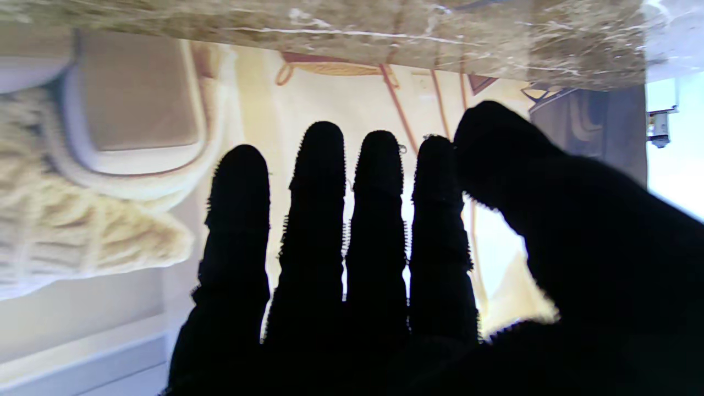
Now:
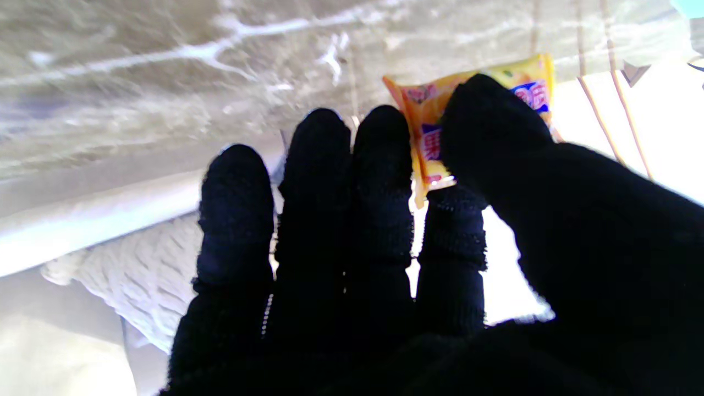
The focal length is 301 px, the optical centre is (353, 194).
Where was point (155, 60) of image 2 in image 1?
out of view
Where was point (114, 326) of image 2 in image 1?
out of view
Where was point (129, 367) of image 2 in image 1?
out of view
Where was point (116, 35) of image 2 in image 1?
out of view
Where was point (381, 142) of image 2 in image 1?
moved
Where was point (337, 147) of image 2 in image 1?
moved
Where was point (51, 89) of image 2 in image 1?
out of view
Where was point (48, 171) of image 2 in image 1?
out of view
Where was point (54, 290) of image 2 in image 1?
out of view
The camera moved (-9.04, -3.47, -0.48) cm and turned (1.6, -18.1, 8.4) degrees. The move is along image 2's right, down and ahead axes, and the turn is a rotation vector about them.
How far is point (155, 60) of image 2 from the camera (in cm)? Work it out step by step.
Same point in image 1: out of view, so can't triangulate
Depth by eye ≈ 14.7 cm
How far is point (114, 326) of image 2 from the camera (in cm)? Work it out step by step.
Same point in image 1: out of view, so can't triangulate
Depth by eye ≈ 26.4 cm
